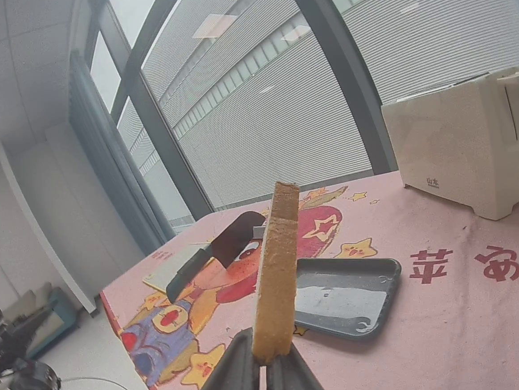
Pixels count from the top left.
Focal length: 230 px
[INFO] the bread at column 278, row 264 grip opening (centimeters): 1.3
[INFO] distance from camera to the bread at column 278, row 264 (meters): 0.081
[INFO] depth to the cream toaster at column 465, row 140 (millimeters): 209
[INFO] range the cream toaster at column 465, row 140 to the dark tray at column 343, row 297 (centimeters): 23.2
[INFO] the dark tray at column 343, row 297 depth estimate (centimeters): 23.9
